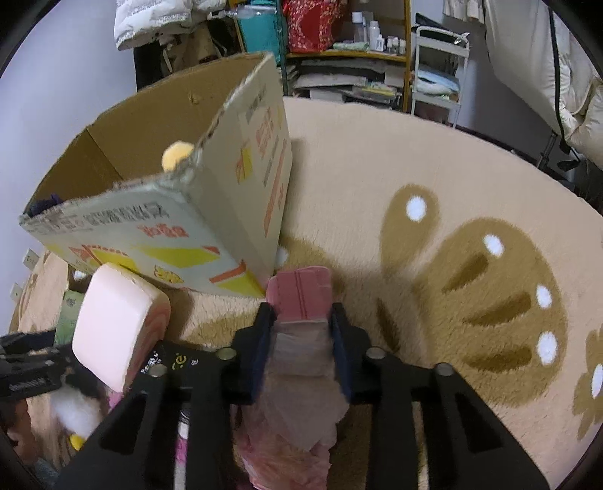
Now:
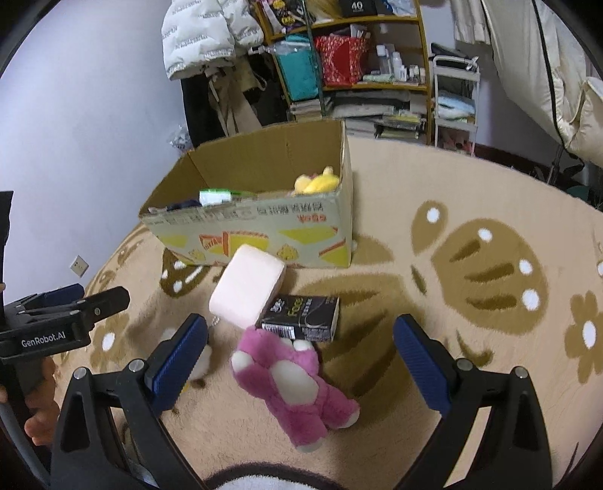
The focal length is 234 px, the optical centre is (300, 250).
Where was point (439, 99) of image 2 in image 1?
[419, 72]
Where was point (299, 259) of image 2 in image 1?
[187, 284]
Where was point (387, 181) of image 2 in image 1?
[347, 153]
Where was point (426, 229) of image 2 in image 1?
[405, 233]
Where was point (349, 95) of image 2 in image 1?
[317, 64]
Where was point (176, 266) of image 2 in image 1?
[76, 276]
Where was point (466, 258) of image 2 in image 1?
[467, 286]
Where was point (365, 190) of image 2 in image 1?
[311, 165]
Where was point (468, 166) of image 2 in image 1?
[460, 140]
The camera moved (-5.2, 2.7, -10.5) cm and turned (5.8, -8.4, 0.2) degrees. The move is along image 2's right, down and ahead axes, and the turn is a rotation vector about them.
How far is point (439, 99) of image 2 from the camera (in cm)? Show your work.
Match in image 1: (419, 72)
Lens distortion: too large to triangulate
Depth ~ 67.8 cm
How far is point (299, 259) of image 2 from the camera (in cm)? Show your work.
Match in image 1: (187, 284)
Lens distortion: too large to triangulate
Depth ~ 25.2 cm
